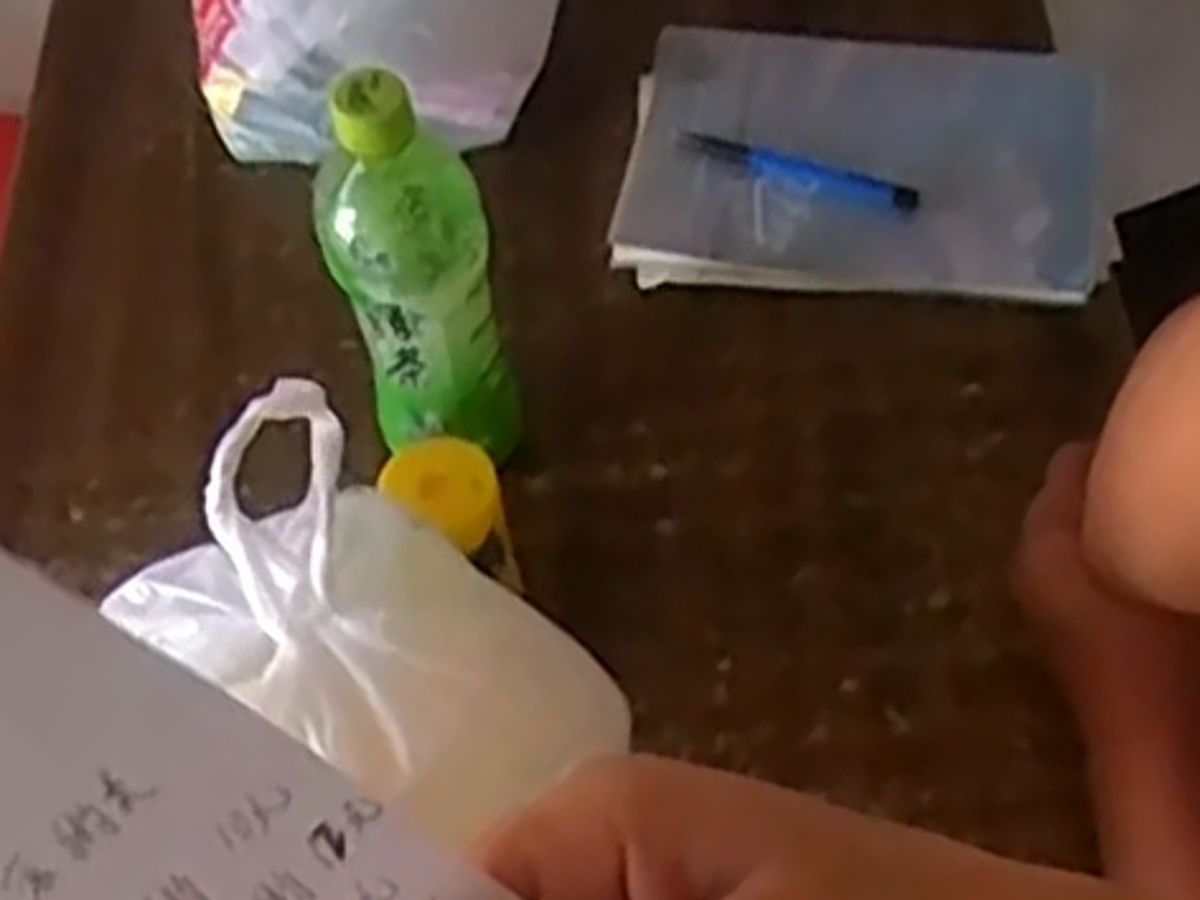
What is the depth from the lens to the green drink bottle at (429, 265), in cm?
68.9
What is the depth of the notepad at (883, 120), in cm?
87.2
